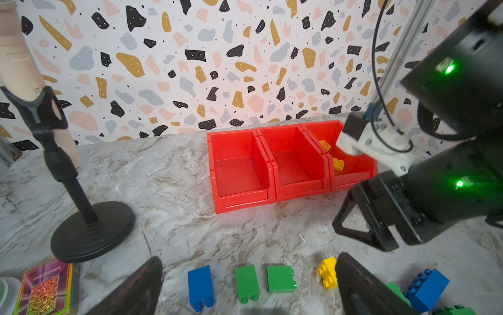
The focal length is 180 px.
**Taking the blue lego at (200,276) as the fixed target, in which direction, right or left, must the yellow lego at (327,267) travel within the frame?**
Left.

**To bring the blue lego at (200,276) to the black stand at (95,230), is the motion to the right or to the left in the image?**
Left.

**Which vertical direction in the image should the gripper move in to line up with the blue lego at (200,276)?**
Down.

